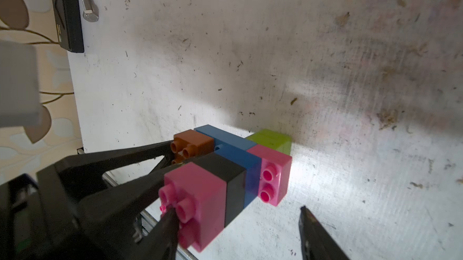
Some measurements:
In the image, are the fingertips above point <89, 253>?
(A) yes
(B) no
A
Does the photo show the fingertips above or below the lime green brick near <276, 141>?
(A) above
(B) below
B
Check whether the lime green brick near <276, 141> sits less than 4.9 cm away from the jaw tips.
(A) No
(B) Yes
A
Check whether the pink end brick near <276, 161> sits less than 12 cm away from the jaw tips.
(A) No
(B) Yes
B
